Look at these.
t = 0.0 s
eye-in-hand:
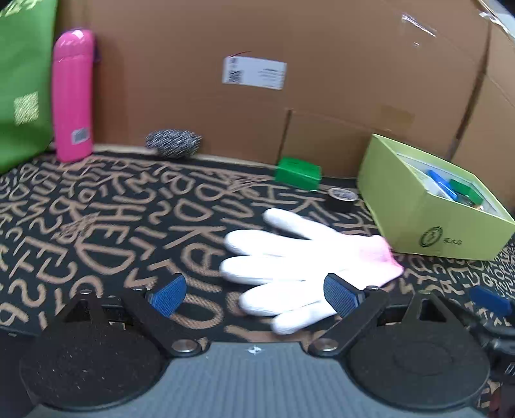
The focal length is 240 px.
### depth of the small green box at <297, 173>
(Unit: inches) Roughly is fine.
12 in

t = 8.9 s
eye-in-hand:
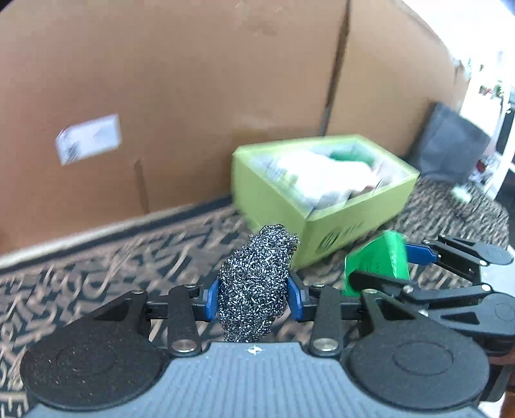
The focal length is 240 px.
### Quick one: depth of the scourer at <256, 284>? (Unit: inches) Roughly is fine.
5 in

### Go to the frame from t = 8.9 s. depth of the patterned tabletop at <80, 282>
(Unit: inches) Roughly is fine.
9 in

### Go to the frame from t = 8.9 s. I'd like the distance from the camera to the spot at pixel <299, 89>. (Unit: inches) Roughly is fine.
14 in

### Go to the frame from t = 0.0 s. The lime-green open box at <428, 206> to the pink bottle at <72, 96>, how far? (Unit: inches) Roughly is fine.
18 in

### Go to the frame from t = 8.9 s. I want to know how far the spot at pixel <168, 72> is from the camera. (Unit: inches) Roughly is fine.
10 in

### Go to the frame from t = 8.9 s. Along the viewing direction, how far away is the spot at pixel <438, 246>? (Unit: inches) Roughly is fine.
6 in

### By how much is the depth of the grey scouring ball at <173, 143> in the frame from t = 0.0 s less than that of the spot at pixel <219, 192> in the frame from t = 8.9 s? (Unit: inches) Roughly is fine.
3 in

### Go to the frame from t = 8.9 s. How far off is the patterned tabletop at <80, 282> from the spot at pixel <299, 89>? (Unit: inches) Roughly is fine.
17 in

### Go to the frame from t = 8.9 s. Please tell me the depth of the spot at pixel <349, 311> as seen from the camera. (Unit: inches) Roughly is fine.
3 in

